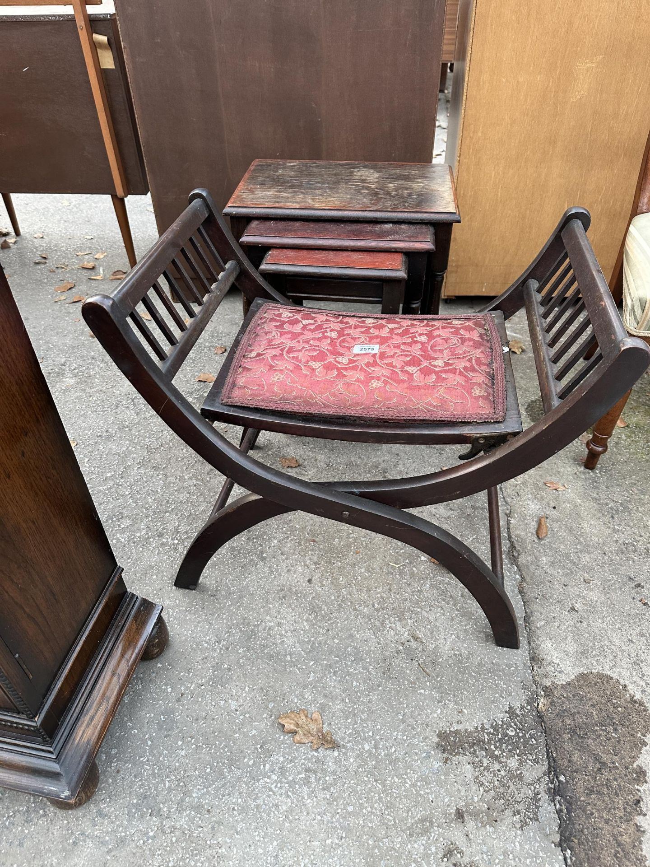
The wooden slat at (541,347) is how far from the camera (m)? 1.124 m
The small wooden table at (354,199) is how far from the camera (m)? 1.431 m
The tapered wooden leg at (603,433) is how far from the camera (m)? 1.474 m
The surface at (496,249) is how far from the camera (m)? 1.913 m
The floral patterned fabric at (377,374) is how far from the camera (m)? 1.134 m
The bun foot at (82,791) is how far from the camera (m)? 1.014 m
